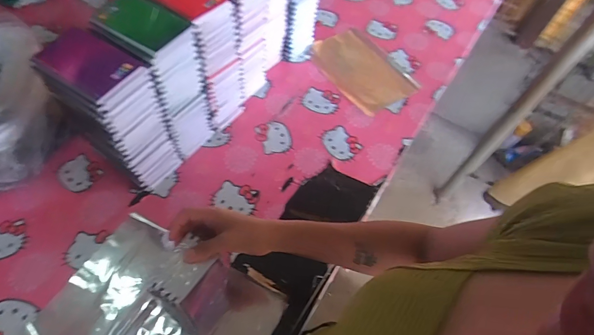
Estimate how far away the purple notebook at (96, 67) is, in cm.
47.5
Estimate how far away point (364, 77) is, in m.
0.85
